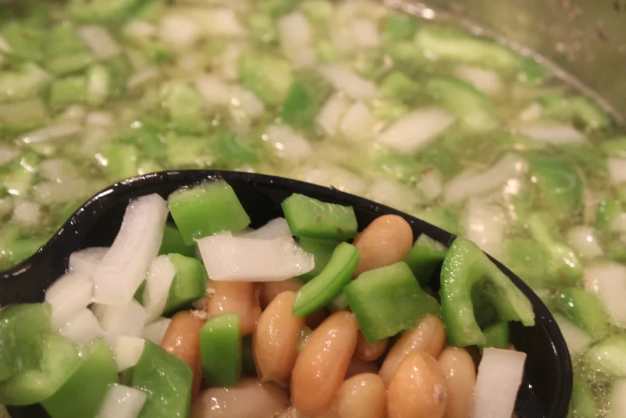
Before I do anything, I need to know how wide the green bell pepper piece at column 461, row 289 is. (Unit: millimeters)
Looks like 12 mm.

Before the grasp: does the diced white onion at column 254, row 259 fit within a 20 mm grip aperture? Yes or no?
Yes

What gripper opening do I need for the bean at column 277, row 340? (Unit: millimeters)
Around 7 mm across.

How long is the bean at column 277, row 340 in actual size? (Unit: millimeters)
around 13 mm

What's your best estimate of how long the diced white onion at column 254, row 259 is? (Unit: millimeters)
Around 18 mm long.

